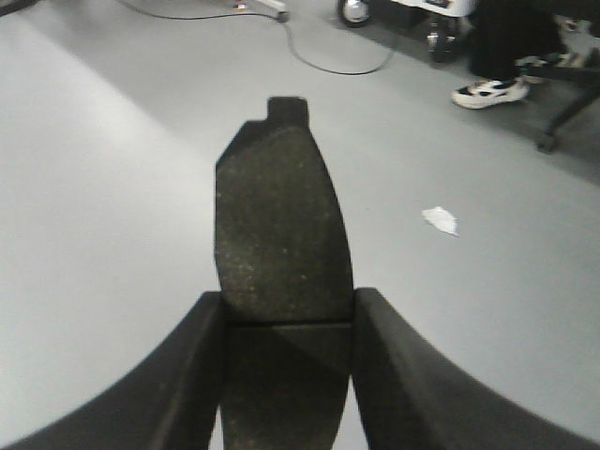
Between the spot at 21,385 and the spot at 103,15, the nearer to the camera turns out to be the spot at 21,385.
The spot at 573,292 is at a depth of 1.24 m.
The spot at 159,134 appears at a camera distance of 1.80 m.
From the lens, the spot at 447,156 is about 1.62 m away.
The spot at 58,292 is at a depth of 1.33 m.
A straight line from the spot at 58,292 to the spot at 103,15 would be 1.81 m long.
